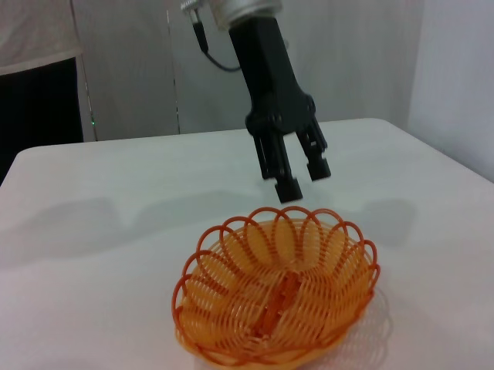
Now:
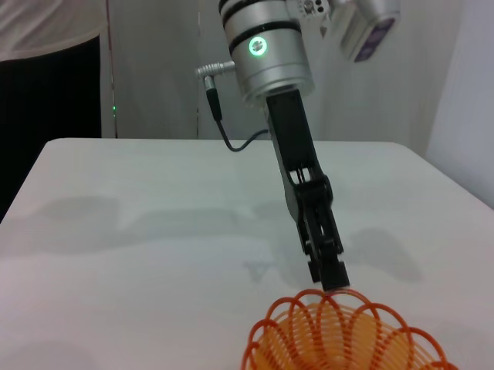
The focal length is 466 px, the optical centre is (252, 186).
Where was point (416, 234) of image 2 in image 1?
[402, 207]
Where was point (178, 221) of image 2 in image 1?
[160, 219]
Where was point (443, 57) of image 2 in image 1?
[414, 26]
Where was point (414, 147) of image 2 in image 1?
[394, 121]
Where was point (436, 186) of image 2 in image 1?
[419, 156]
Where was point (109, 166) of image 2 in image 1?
[85, 171]
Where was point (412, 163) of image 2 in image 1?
[393, 136]
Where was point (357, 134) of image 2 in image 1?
[338, 115]
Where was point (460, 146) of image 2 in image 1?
[439, 115]
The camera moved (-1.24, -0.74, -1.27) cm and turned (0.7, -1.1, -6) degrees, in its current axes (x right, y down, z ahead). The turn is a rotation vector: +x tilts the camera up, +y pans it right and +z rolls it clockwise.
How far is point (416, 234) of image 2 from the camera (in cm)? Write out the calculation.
Match in image 1: (402, 207)
Lens distortion: small
With the camera's turn undone = (402, 207) rotated by (-0.7, 1.1, 6) degrees = (409, 229)
Shift in x = 409 - 416 = -7 px, too small to triangulate
Estimated depth ~ 55.9 cm
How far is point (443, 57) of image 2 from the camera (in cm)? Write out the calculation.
Match in image 1: (414, 26)
Lens distortion: small
With the camera's turn undone = (414, 26) rotated by (-0.7, 1.1, 6) degrees = (439, 50)
Shift in y = 50 - 57 = -7 px, too small to triangulate
Estimated depth ~ 79.5 cm
